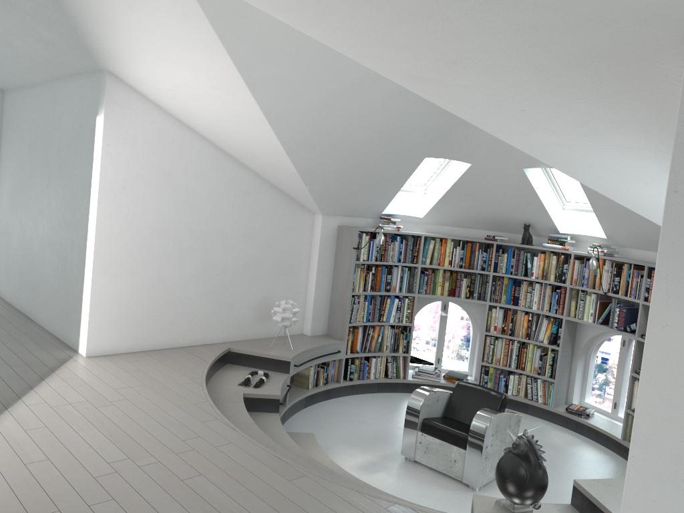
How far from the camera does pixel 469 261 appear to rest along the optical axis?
757 centimetres

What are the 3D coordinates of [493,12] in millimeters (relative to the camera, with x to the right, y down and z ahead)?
(652, -975, 2550)

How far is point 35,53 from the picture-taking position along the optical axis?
566 centimetres

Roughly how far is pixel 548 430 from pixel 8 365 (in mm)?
5600

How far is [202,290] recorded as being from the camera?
20.4 feet

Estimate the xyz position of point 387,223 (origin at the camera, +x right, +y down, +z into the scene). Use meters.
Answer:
(0.57, -0.19, 7.35)

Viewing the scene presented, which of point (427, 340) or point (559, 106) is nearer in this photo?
point (559, 106)

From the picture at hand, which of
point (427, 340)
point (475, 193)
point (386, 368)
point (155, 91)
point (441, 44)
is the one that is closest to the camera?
point (441, 44)

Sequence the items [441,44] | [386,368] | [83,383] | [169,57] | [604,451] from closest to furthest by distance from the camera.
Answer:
[441,44]
[169,57]
[83,383]
[604,451]
[386,368]

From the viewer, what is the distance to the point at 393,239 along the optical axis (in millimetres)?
7499

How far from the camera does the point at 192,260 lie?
6.09 meters

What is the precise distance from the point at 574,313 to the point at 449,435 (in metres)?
2.57

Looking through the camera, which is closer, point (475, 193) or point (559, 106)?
point (559, 106)

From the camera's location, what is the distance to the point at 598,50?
2.51 metres

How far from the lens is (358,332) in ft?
23.9

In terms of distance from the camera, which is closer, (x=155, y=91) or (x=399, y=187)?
(x=155, y=91)

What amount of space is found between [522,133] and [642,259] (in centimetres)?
400

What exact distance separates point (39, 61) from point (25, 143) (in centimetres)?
147

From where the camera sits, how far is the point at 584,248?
7173 mm

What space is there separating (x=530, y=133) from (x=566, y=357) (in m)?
4.54

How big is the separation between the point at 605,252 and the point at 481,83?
426cm

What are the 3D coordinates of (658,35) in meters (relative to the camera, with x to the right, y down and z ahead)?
(1.23, -0.79, 2.30)

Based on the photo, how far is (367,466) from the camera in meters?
5.38
